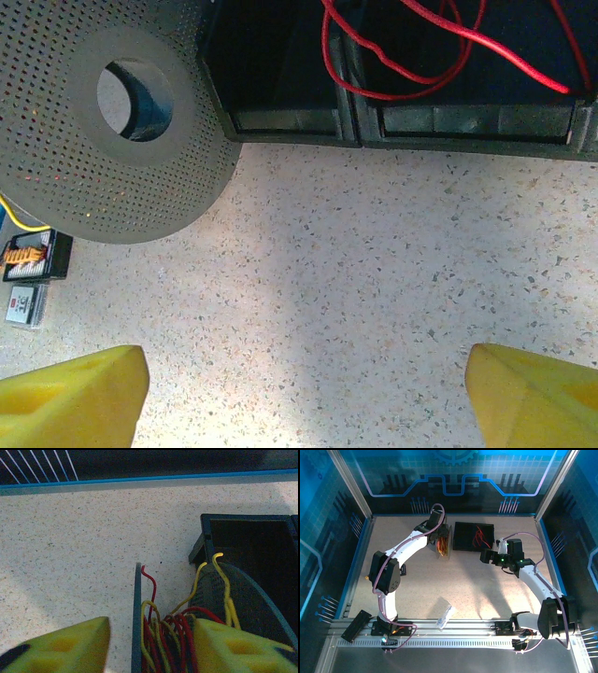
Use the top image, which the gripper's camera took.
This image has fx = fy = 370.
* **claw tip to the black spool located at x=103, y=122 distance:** 211 mm
